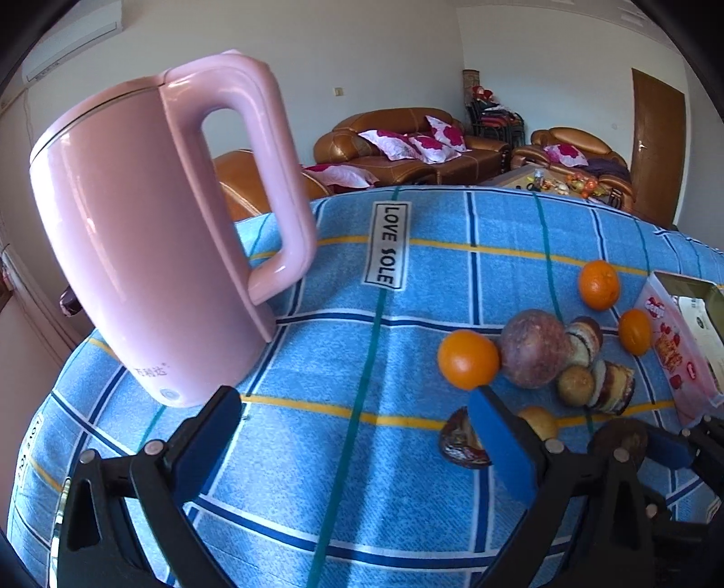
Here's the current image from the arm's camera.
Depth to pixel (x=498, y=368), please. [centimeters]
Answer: It's 14.9 centimeters away.
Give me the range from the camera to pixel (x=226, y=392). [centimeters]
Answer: I'd say 9.2 centimeters.
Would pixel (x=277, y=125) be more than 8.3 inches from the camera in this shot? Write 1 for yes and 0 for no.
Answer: 0
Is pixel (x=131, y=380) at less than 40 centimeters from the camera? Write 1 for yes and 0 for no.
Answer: 1
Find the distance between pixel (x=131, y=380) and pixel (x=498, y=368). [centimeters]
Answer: Estimated: 30.2 centimeters.
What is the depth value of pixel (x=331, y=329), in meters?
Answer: Pixel (x=331, y=329) sits about 0.209 meters away.
